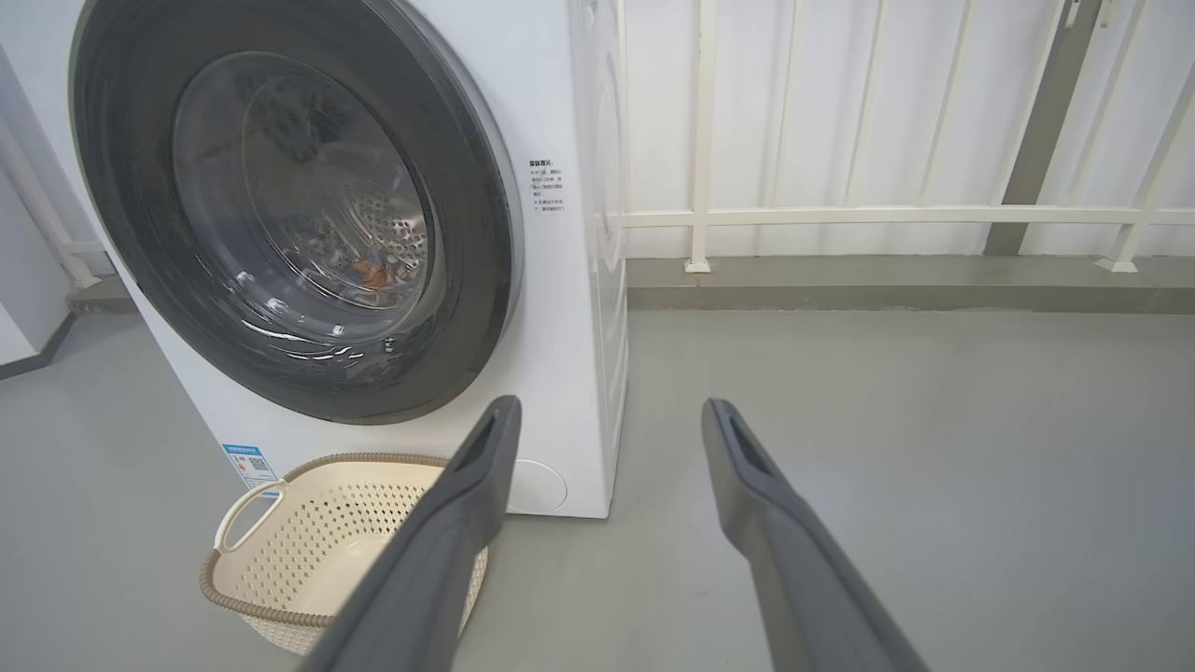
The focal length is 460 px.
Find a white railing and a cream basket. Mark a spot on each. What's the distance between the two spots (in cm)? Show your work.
White railing: at (887, 215), depth: about 119.5 cm
Cream basket: at (281, 596), depth: about 55.5 cm
Offset in the image plane: about 131.9 cm
Depth offset = 119.5 - 55.5 = 64.0 cm
Straight-line distance = sqrt(offset in the image plane^2 + depth offset^2) = sqrt(131.9^2 + 64.0^2) = 146.6 cm
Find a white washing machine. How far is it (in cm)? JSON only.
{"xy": [561, 309], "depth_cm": 48.5}
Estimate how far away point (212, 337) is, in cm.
52.7
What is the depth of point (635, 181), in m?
1.245
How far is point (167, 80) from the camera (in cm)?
41.1
